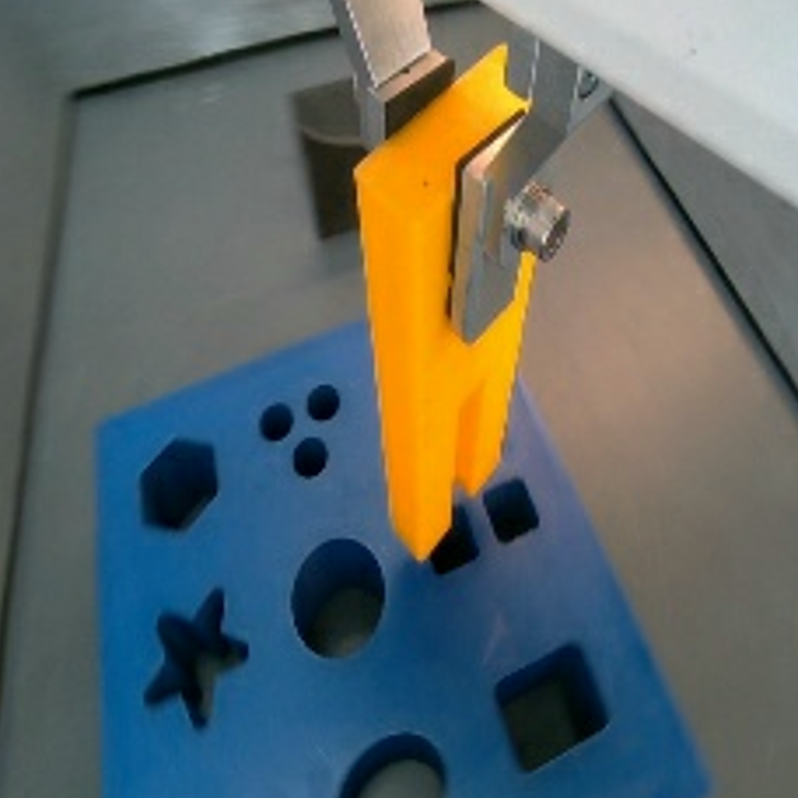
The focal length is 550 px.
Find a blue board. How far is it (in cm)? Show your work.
Pixel: (512, 663)
Opposite edges: (99, 575), (610, 575)
Apparent span = 610 - 99 = 511 px
Physical span ≈ 24.2 cm
Distance from the camera = focal length * physical span / apparent span = 550 * 24.2 / 511 = 26.0 cm
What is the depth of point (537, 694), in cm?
27.6
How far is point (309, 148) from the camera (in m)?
0.384
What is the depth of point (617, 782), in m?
0.215
